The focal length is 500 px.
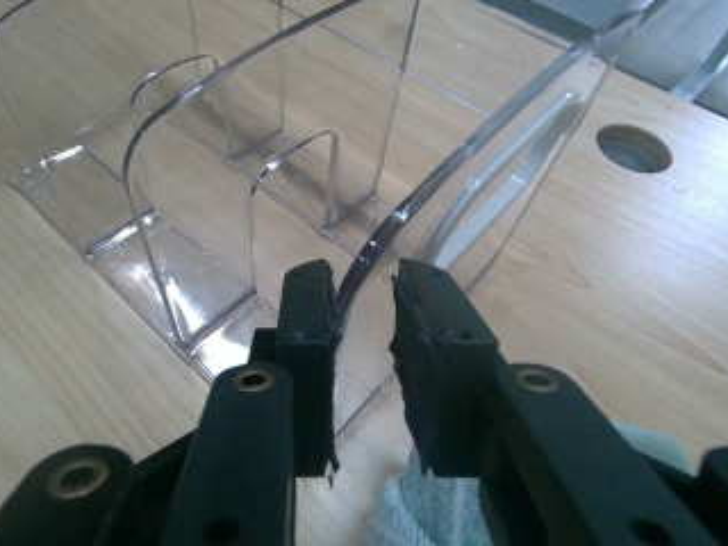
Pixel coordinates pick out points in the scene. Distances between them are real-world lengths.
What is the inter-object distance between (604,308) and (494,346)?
22.1cm

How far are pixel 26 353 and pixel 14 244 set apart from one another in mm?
69

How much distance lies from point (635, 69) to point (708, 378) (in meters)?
1.566

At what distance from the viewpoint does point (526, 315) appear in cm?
26.1

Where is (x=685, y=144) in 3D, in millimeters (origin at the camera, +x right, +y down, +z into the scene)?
(221, -89, 360)

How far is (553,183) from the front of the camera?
321mm

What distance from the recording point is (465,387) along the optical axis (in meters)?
0.076

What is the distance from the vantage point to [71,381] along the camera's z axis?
209mm

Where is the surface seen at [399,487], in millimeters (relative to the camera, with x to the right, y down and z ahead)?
(11, 70, 163)

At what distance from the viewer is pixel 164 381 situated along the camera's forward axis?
215 mm

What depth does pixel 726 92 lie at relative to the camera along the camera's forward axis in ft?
5.049

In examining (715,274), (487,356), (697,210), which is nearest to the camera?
(487,356)

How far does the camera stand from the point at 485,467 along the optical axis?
0.076 metres

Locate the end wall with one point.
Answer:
[442,171]

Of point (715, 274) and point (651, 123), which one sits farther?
point (651, 123)

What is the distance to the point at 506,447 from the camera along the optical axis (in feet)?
0.218

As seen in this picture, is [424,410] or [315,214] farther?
[315,214]

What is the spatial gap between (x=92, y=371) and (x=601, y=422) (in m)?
0.214
